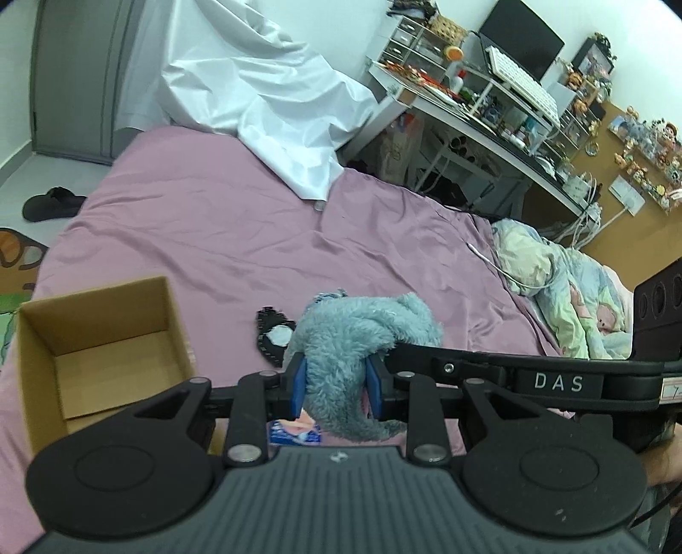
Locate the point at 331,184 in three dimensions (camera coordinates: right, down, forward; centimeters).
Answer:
(-1.1, -19.5, 60.5)

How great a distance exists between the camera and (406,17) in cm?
66.9

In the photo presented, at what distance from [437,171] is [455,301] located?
0.744m

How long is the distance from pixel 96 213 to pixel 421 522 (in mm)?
488

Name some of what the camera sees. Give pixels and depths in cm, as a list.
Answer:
- grey plush (362, 333): 14.4 cm
- blue packet (294, 432): 28.5 cm
- black patch toy (273, 337): 34.4 cm
- pink bed (214, 238): 41.8 cm

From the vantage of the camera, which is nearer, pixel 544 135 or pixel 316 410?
pixel 316 410

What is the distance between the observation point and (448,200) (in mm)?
1180

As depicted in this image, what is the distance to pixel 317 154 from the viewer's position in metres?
0.689

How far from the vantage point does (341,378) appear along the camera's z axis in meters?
0.135

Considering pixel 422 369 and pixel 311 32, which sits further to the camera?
pixel 311 32

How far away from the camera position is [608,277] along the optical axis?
0.753m

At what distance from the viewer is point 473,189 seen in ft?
3.963

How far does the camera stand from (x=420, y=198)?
29.39 inches

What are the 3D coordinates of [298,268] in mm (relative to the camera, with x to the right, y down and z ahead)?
(-55, -21, 444)

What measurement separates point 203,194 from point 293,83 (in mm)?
444

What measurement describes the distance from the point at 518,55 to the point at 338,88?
2.539 feet

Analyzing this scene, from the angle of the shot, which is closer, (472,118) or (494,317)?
(494,317)

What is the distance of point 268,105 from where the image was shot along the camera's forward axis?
65.5 centimetres
